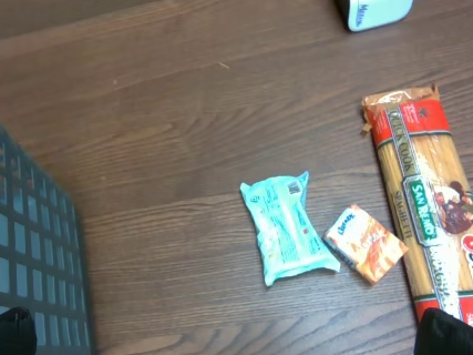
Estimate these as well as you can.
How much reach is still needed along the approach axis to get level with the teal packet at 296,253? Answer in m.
I'd say 0.255 m.
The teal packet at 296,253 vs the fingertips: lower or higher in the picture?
The teal packet at 296,253 is higher in the picture.
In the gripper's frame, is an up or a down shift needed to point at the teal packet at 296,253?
Go down.
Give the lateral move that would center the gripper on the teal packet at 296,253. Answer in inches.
It's 3.3 in right.
